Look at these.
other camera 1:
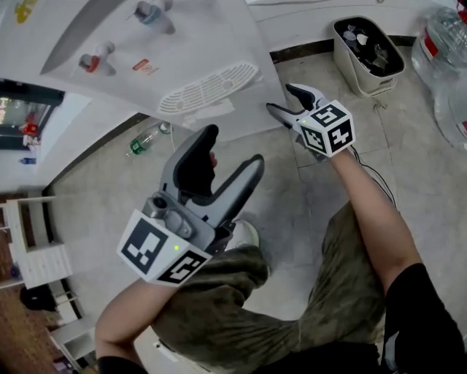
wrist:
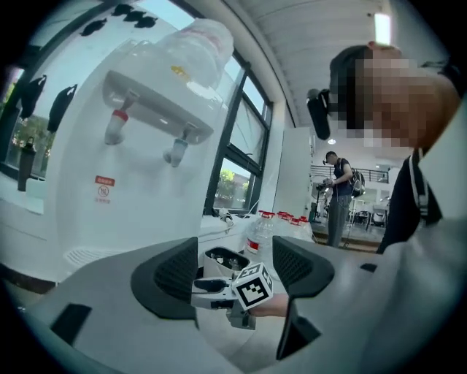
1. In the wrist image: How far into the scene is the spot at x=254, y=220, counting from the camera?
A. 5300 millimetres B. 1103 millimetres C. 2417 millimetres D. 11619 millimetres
B
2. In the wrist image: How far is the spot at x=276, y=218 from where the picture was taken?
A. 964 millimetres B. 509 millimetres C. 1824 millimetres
A
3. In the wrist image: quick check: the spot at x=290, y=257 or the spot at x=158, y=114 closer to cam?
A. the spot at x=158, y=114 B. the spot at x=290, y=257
B
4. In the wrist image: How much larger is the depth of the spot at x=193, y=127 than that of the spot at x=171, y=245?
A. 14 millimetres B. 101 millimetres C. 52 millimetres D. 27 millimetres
B
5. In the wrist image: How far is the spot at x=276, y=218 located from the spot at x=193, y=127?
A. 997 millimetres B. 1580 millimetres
A
